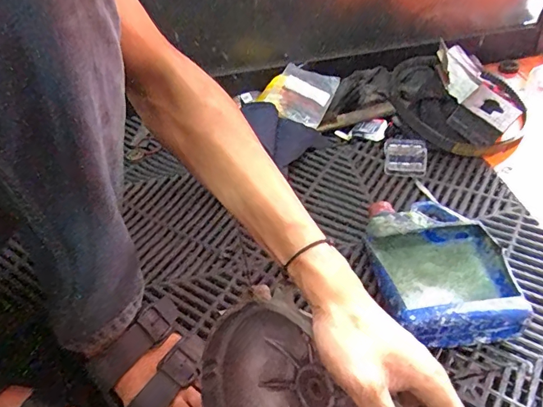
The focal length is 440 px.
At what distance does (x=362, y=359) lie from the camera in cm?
28.6

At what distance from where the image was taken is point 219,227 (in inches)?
25.23

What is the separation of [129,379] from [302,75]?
595 millimetres

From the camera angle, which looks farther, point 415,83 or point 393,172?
point 415,83

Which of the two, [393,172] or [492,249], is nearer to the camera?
[492,249]

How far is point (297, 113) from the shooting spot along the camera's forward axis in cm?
75.6

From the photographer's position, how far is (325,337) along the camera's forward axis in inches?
12.03

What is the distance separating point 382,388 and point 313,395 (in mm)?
151

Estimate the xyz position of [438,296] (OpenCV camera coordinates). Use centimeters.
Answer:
(19.9, 11.1, 52.9)

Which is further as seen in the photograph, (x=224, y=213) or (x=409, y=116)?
(x=409, y=116)

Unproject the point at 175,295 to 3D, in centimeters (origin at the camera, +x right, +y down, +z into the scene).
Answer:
(-12.4, 11.9, 57.0)

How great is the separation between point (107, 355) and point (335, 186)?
413 millimetres

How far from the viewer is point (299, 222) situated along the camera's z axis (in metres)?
0.34

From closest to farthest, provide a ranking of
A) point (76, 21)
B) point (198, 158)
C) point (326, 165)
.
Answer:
point (76, 21) < point (198, 158) < point (326, 165)

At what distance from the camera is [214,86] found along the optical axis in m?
0.39

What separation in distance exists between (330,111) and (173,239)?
0.36 m

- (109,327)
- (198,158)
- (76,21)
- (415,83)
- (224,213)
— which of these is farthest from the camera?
(415,83)

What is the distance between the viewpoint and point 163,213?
674 mm

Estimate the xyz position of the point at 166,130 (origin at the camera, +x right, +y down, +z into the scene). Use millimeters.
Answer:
(-96, -66, 400)

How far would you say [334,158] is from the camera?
73.4 cm

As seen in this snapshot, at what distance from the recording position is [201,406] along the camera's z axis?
43.9 cm

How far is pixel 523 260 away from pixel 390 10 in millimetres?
568

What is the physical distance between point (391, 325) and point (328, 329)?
0.05m
